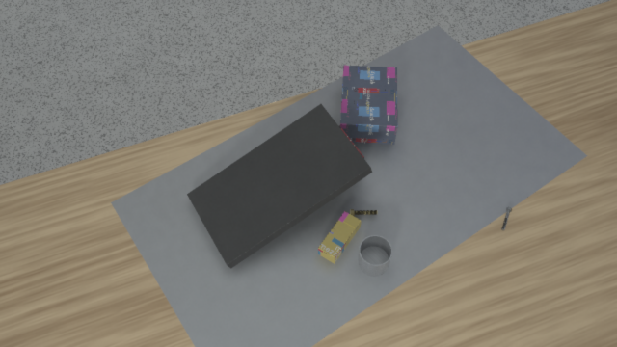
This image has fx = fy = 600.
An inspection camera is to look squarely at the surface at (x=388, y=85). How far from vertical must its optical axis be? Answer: About 0°
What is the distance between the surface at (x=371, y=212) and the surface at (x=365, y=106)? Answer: About 14.4cm
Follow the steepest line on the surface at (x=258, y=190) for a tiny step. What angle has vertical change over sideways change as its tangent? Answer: About 15°
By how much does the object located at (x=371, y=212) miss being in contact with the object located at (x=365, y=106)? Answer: About 10.4cm
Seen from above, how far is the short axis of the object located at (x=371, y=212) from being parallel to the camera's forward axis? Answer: About 0°
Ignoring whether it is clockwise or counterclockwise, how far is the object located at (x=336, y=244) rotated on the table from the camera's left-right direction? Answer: About 56°
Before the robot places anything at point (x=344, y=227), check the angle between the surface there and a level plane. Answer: About 0°
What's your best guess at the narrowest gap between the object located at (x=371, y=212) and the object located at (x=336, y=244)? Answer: About 0.5cm
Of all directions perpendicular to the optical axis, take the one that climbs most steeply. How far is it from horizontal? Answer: About 32°
